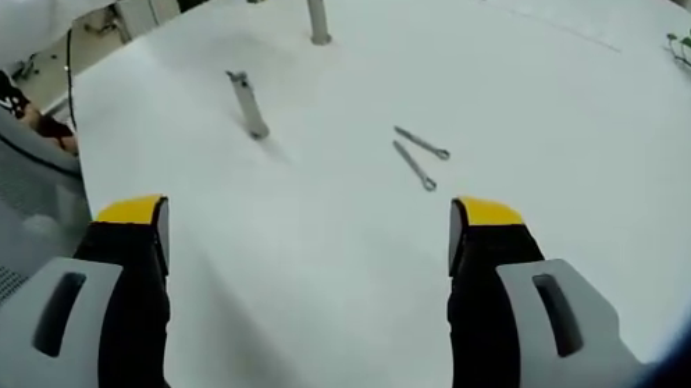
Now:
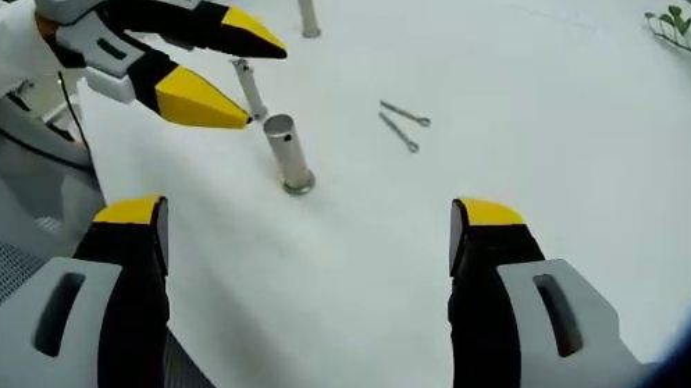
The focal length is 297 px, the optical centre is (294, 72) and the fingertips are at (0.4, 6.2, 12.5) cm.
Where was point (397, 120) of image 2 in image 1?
[413, 151]
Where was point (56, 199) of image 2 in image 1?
[43, 205]
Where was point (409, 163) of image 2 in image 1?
[423, 202]
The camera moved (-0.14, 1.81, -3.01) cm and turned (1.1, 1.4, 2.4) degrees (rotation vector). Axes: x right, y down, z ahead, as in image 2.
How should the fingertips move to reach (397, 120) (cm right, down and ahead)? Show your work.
In image 1: (413, 151)
Lens distortion: too large to triangulate
Depth: about 24.5 cm
Right of the camera: about 8.9 cm
Down from the camera: about 4.2 cm
From the fingertips = (right, down, depth) - fingertips = (8.9, 4.2, 24.5) - (0.4, 6.2, 12.5) = (8.5, -2.0, 12.0) cm
Would closing now pinch that exact spot? no
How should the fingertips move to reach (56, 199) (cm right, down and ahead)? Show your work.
In image 1: (43, 205)
Lens distortion: too large to triangulate
Depth: about 19.8 cm
Right of the camera: about -23.3 cm
Down from the camera: about 12.4 cm
From the fingertips = (right, down, depth) - fingertips = (-23.3, 12.4, 19.8) - (0.4, 6.2, 12.5) = (-23.7, 6.2, 7.3) cm
Would closing now pinch that exact spot? no
